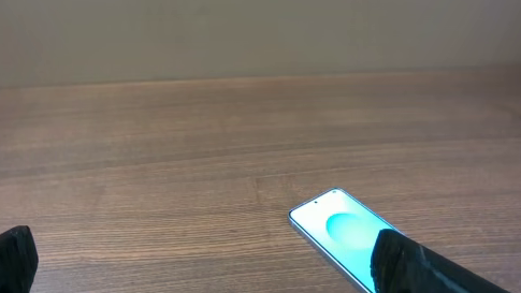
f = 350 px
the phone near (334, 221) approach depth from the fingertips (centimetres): 17.2
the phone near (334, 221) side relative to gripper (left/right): right
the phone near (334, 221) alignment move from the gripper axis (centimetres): 11.3 right; 14.7 down
